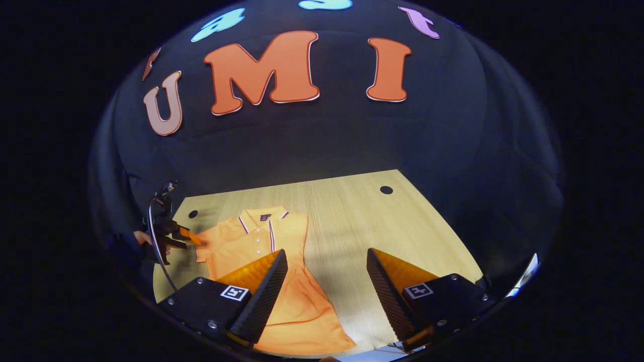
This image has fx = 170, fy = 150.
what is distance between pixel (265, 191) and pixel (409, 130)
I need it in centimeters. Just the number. 65.2
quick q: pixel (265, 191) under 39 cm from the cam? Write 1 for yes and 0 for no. 0
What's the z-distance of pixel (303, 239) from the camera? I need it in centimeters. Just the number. 42.4
